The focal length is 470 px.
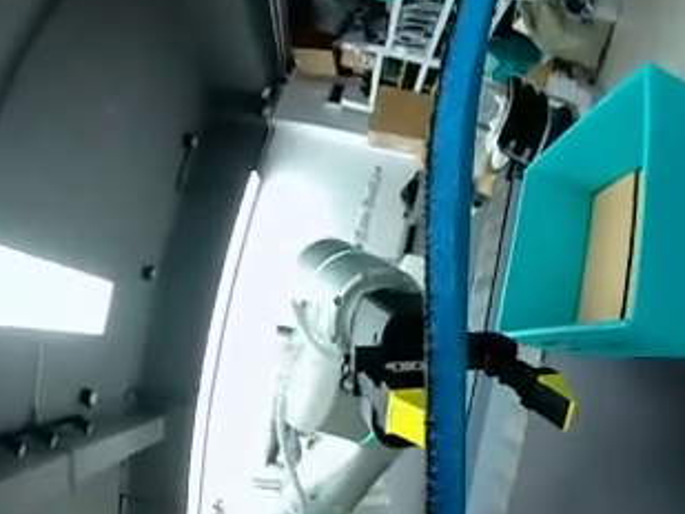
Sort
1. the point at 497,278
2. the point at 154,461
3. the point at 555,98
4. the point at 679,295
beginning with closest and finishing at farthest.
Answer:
the point at 679,295 → the point at 497,278 → the point at 555,98 → the point at 154,461

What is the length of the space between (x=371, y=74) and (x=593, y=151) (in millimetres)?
4477

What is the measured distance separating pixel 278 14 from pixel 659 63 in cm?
367.1

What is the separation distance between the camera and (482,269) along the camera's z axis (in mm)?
1425

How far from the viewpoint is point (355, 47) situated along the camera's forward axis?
3.934 m

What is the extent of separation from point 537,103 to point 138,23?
333.5 cm

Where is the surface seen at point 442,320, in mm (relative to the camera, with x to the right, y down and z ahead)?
(18, 11, 82)

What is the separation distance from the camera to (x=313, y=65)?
482.9cm

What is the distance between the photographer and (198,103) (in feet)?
16.301

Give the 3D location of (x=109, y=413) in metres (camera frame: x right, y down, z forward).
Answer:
(-2.426, 1.386, 4.111)

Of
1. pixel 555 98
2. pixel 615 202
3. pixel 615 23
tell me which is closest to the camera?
pixel 615 202

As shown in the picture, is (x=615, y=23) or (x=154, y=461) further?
(x=154, y=461)

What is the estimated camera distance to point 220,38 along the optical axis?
4.173m

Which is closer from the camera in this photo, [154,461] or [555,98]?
[555,98]

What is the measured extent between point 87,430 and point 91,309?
170.9cm

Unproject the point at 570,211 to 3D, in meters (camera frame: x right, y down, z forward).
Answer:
(0.382, -0.091, 0.730)

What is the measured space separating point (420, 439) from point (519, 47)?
148.36 inches

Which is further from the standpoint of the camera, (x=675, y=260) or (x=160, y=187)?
(x=160, y=187)

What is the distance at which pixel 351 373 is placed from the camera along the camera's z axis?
28.9 centimetres

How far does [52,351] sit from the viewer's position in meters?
3.148

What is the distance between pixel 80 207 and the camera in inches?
131.10

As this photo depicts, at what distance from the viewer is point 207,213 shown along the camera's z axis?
200.81 inches

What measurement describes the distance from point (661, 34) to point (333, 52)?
10.763 feet
